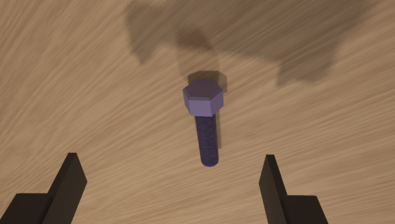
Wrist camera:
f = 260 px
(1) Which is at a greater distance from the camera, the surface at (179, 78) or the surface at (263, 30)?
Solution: The surface at (179, 78).
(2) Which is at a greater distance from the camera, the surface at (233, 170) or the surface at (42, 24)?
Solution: The surface at (233, 170).
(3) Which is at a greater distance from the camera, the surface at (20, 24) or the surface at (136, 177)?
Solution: The surface at (136, 177).
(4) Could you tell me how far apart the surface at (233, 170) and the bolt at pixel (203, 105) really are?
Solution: Roughly 10.2 cm.
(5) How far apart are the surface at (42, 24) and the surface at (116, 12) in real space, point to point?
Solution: Roughly 6.0 cm.
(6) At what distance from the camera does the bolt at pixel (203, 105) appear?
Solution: Roughly 17.3 cm.
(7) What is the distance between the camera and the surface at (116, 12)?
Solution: Roughly 16.9 cm.
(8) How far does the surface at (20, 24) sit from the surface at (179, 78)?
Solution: Roughly 12.2 cm.
